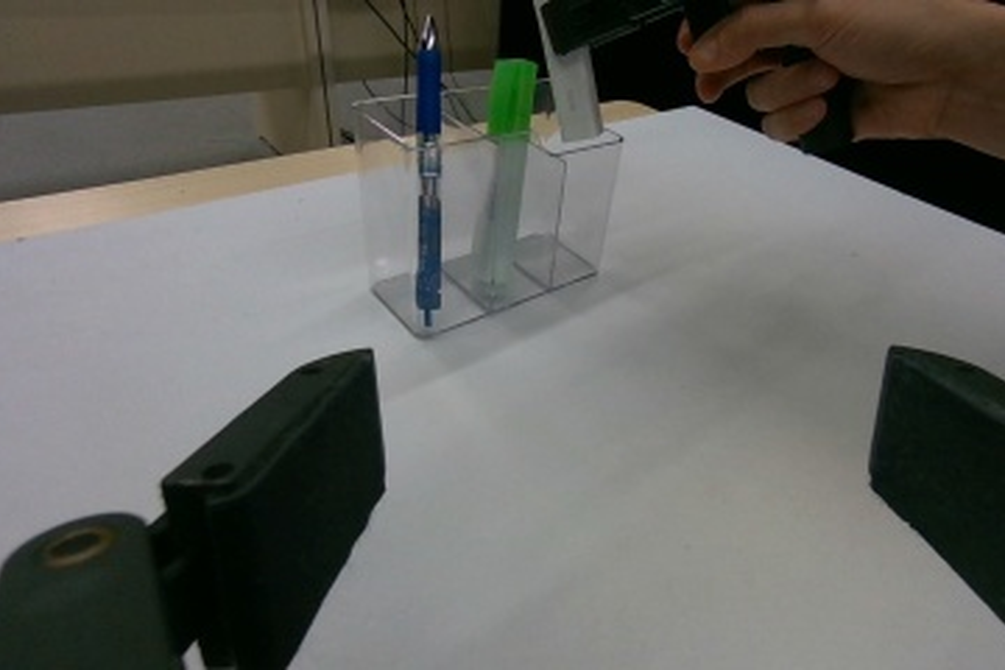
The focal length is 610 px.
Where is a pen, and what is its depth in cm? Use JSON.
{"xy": [431, 48], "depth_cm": 28.4}
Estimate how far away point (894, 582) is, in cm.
23.0
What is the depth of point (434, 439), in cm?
25.7
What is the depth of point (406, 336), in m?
0.308
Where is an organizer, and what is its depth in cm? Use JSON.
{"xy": [526, 182], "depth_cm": 29.3}
